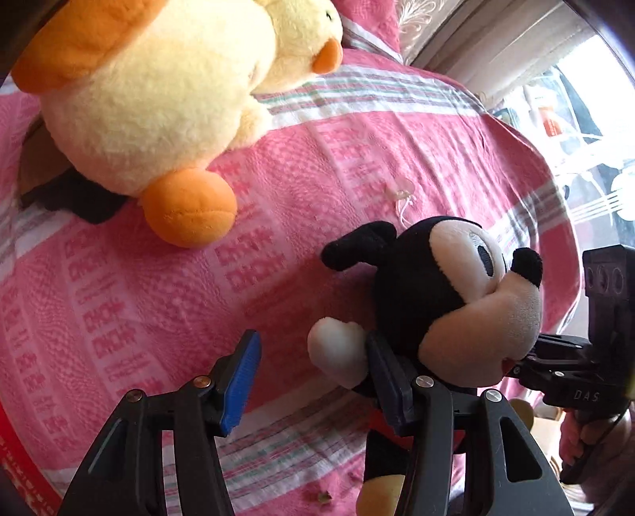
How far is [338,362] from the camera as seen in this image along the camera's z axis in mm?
108

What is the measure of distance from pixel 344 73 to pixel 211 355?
0.943ft

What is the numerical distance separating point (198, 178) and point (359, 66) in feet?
0.812

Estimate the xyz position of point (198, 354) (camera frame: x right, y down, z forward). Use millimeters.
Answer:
(-70, 50, 129)

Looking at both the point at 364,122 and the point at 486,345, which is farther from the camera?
the point at 364,122

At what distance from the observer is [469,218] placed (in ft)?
0.756

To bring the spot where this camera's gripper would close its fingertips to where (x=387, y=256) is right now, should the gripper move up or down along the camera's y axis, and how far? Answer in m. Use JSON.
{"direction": "up", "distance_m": 0.043}

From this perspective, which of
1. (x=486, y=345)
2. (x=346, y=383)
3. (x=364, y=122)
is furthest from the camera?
(x=364, y=122)

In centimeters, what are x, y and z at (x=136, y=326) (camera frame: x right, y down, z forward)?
(-11.0, 3.4, 11.8)

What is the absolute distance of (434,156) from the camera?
224 millimetres

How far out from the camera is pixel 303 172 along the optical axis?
166mm

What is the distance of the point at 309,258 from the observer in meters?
0.159

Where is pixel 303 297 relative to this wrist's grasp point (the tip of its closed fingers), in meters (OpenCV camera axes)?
(-0.008, -0.018, 0.023)

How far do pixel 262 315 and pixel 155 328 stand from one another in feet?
0.226

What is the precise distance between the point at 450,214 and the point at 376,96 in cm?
14.7

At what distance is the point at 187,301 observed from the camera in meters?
0.131

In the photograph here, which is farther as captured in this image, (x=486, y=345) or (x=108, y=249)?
(x=108, y=249)

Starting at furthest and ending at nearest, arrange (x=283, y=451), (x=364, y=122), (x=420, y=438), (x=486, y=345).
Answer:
(x=364, y=122) > (x=283, y=451) > (x=486, y=345) > (x=420, y=438)

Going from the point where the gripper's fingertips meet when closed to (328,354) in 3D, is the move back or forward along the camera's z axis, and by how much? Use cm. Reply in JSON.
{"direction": "back", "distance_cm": 2.3}

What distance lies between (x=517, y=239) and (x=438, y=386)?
0.344m

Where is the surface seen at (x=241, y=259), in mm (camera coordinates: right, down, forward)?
(-45, -7, 145)

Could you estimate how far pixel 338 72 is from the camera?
19.7cm

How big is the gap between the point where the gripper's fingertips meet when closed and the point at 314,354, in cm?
2.1

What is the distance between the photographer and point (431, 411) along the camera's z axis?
61mm

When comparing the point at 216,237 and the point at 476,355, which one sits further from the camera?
the point at 216,237

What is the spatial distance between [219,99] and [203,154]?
3.4 cm

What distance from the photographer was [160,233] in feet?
0.356
